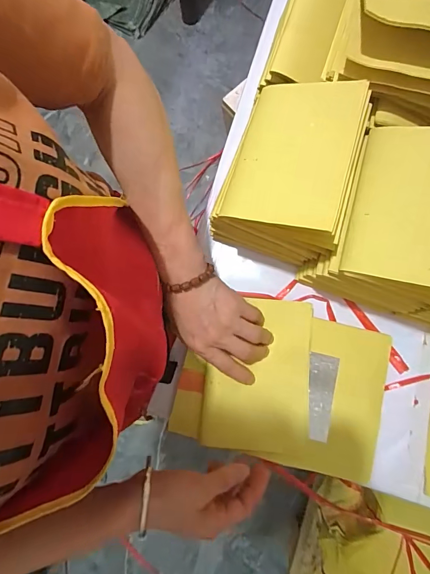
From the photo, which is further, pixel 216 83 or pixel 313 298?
pixel 216 83

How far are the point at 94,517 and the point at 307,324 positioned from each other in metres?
0.267

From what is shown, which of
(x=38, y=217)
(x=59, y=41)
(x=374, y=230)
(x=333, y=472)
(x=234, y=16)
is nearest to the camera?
(x=38, y=217)

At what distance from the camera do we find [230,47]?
1404 millimetres

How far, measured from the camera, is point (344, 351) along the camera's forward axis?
43.2cm

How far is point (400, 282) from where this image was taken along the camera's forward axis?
31.1 cm

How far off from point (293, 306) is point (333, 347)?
69 mm

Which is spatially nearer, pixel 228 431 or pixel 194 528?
pixel 194 528

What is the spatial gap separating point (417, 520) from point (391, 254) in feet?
3.301

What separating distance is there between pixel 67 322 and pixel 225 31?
5.388 ft

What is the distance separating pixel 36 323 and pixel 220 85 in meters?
1.499

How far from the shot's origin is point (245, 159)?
35.1 cm

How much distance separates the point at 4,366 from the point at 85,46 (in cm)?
20.9

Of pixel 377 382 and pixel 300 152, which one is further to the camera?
pixel 377 382

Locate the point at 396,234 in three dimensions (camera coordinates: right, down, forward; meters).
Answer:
(0.168, -0.050, 0.321)

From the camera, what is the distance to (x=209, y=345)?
0.370 metres

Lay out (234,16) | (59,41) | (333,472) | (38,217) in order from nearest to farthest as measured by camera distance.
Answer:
(38,217)
(59,41)
(333,472)
(234,16)

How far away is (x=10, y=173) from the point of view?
0.561ft

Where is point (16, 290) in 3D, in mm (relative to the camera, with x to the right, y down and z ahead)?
(-95, 0, 181)

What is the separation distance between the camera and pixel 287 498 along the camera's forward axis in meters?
1.242

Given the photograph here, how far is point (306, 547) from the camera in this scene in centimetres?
117.3

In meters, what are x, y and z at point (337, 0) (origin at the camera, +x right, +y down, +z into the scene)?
(0.144, -0.338, 0.376)

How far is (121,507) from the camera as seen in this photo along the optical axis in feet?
1.120
